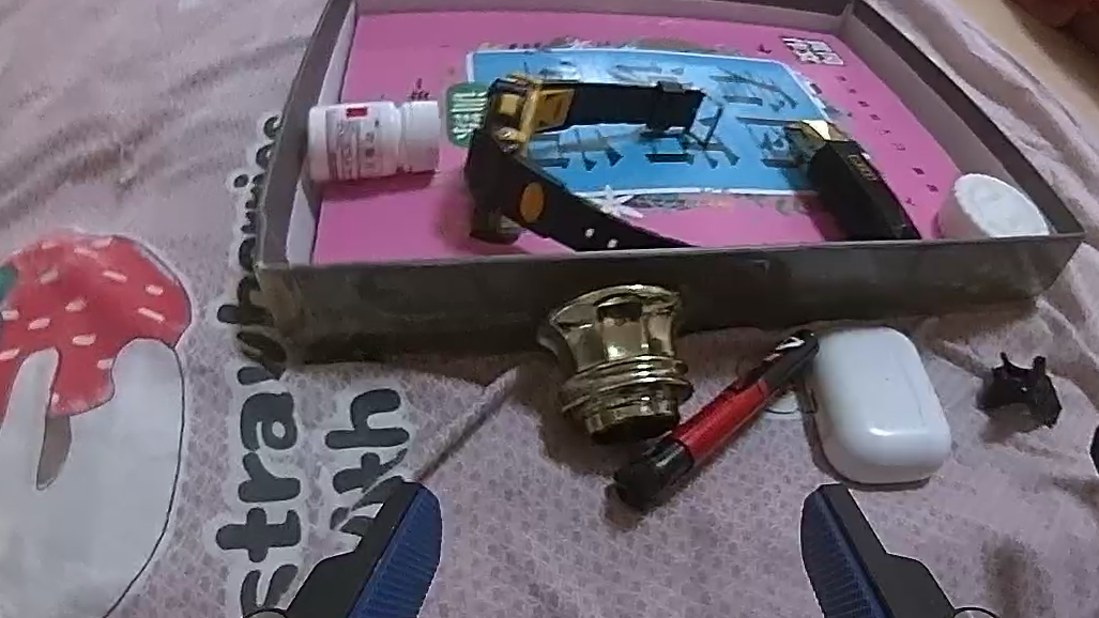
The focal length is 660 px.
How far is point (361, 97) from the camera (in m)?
0.257
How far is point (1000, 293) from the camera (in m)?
0.245
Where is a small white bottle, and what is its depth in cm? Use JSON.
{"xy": [367, 140], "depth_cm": 20.4}
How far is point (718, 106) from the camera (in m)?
0.293
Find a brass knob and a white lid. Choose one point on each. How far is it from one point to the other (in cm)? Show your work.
Brass knob: pixel (623, 391), depth ~ 17.2 cm
White lid: pixel (986, 209), depth ~ 24.6 cm
Gap in the image plane ~ 16.6 cm
Depth gap = 24.6 - 17.2 = 7.4 cm
Distance = sqrt(gap in the image plane**2 + depth gap**2) = sqrt(16.6**2 + 7.4**2) = 18.2 cm
